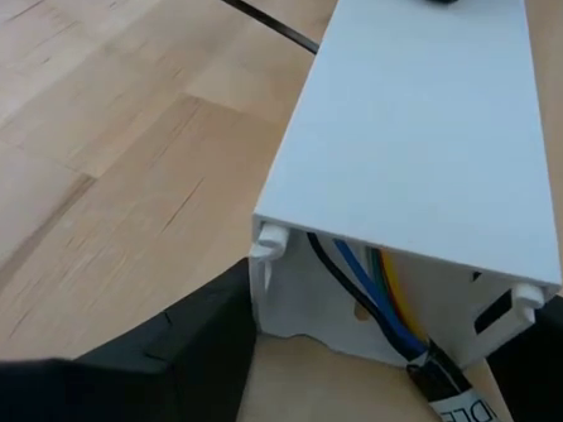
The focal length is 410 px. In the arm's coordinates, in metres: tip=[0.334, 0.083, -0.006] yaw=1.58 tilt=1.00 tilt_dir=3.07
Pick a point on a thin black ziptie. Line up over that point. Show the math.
Thin black ziptie: at (246, 6)
Spot straight below the gripper: (368, 282)
Gap right in the picture ~ -0.047 m
Gap up in the picture ~ 0.128 m
Picture right, in the arm's axes = (cos(yaw), sin(yaw)) = (cos(1.58), sin(1.58)) = (-0.009, 1.000)
Picture up, in the arm's axes = (-sin(yaw), cos(yaw)) = (-1.000, -0.009)
Move = gap right * picture right + gap up * picture up = -0.047 * (-0.009, 1.000) + 0.128 * (-1.000, -0.009) = (-0.128, -0.048) m
New position = tip + move = (0.334, 0.083) + (-0.128, -0.048) = (0.206, 0.035) m
Length of the move = sqrt((-0.128)**2 + (-0.048)**2) = 0.137 m
Lined up before the move (within 0.02 m)? 0.137 >= 0.02, so no
